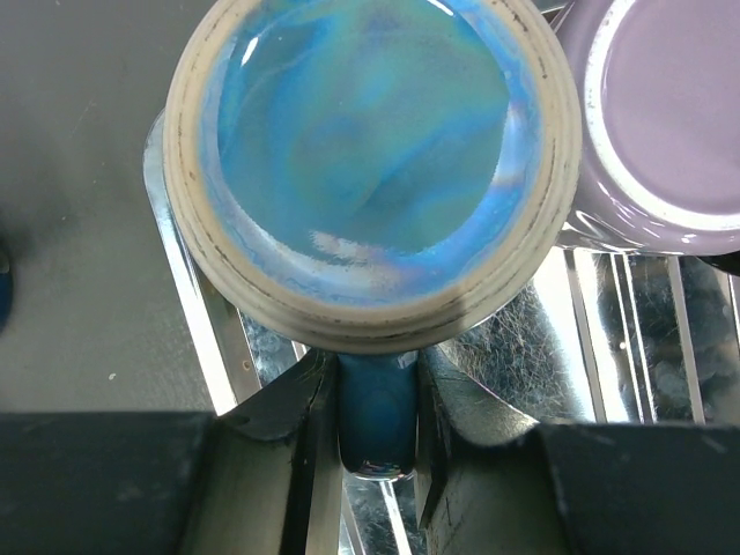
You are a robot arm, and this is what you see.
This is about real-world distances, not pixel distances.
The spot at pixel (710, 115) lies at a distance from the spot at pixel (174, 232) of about 7.7in.
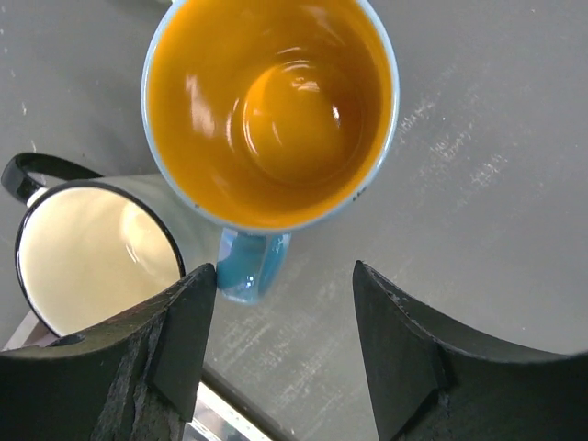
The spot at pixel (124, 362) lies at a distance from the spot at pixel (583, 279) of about 10.3in.
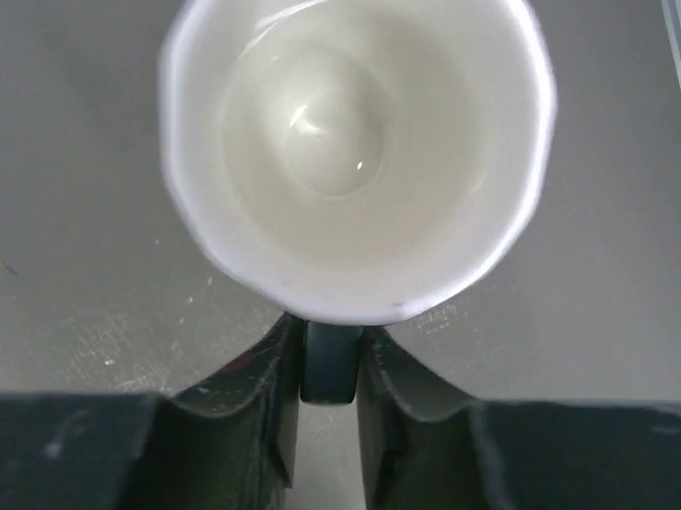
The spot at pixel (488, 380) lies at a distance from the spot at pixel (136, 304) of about 7.5in.
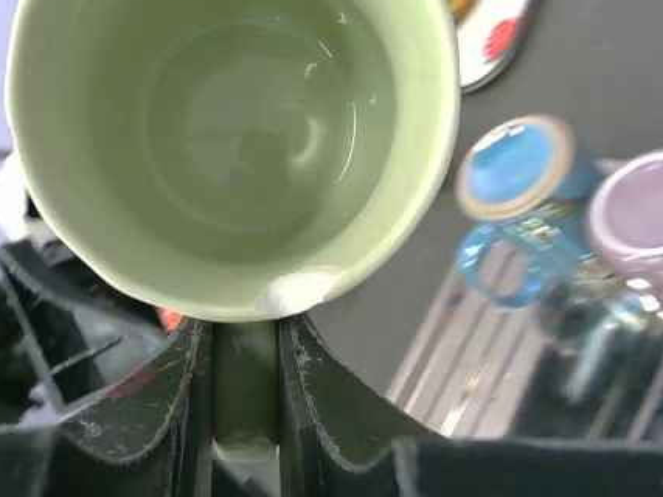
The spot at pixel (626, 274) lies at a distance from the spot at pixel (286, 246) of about 11.6in.
